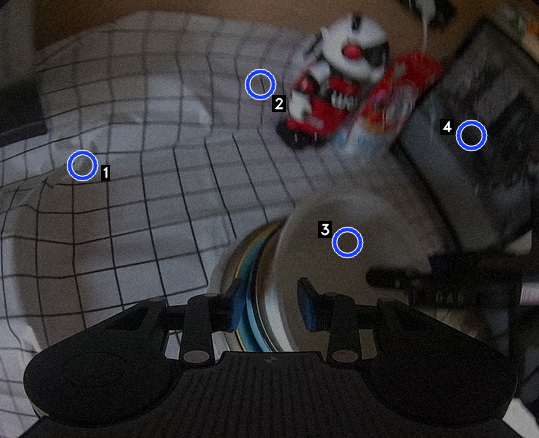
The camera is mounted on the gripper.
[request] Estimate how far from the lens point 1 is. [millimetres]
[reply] 243 mm.
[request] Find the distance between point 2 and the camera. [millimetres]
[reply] 361 mm.
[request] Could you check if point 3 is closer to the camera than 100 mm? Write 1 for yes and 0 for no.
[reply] 0
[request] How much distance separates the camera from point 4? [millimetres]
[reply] 372 mm.
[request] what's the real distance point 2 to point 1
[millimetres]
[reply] 289 mm.
